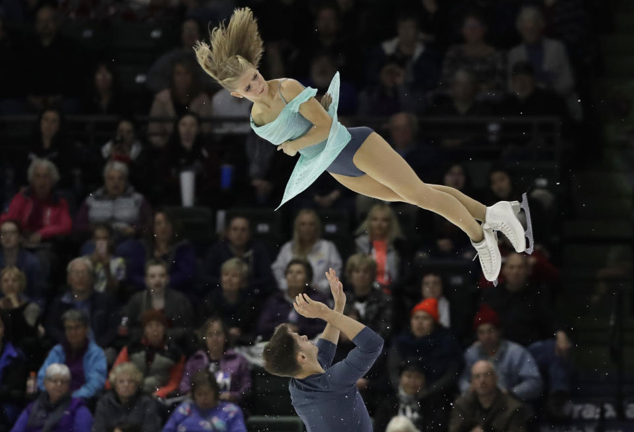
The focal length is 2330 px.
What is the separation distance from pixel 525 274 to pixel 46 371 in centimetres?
368

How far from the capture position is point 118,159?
66.6 feet

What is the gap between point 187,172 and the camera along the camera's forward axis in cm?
1988

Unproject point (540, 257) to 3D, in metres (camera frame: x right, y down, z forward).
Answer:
(1.74, 0.32, 18.16)

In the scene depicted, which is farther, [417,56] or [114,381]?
[417,56]

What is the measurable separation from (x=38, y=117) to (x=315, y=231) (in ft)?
11.2

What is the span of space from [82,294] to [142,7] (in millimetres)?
6379

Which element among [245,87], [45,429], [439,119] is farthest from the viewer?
[439,119]

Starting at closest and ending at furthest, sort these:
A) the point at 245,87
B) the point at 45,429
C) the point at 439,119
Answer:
the point at 245,87 < the point at 45,429 < the point at 439,119

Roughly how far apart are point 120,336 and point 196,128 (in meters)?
2.72

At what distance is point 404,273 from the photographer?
18.1 m

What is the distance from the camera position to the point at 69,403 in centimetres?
1684

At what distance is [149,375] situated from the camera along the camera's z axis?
56.3 ft

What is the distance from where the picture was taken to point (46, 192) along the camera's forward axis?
19797 mm

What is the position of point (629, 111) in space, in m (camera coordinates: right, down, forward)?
(2.96, -0.99, 22.03)

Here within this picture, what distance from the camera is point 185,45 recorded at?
21969 millimetres

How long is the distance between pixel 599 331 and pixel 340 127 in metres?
6.59

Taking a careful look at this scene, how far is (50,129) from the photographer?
20.4 meters

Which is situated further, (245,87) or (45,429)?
(45,429)

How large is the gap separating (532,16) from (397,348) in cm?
527

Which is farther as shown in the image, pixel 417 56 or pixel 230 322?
pixel 417 56

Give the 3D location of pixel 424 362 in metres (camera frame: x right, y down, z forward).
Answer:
(0.77, 1.06, 16.78)

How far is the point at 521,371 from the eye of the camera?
16.9m
